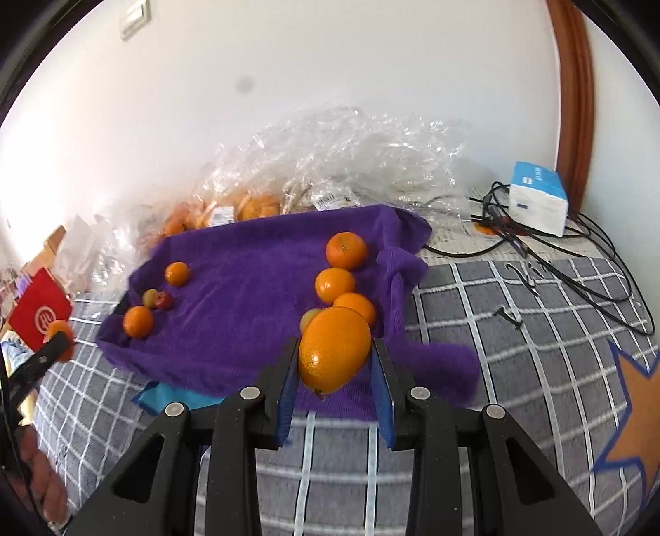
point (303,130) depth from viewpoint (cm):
34.5
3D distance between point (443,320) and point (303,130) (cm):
33.7
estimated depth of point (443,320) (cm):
19.6
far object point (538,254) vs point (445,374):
point (538,254)
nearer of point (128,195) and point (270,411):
point (270,411)
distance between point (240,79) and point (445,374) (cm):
48.5
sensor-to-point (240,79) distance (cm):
30.5
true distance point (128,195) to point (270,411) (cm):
67.7
